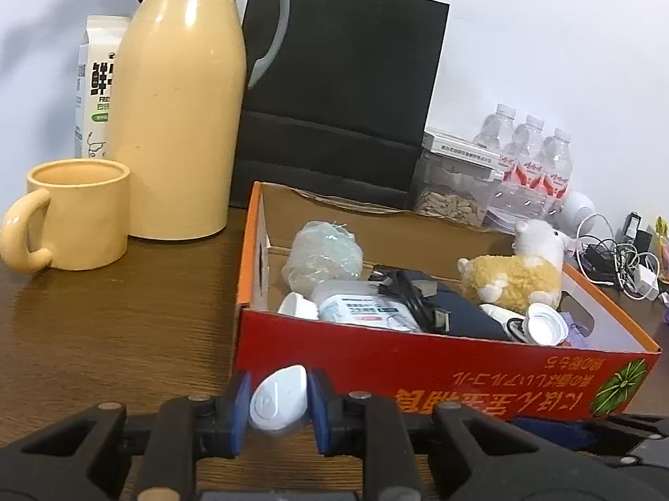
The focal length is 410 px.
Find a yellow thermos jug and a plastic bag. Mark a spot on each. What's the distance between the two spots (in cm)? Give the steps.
Yellow thermos jug: at (180, 62), depth ≈ 32.7 cm
Plastic bag: at (324, 251), depth ≈ 31.1 cm
Gap in the image plane ≈ 21.3 cm
Depth gap = 32.7 - 31.1 = 1.6 cm
Total distance = √(gap in the image plane² + depth gap²) = √(21.3² + 1.6²) = 21.4 cm
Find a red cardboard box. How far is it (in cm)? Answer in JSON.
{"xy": [507, 380], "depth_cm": 20.5}
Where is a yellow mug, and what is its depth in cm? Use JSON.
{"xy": [79, 197], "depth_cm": 29.4}
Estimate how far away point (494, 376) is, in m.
0.203
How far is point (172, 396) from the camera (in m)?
0.223
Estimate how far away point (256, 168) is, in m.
0.519
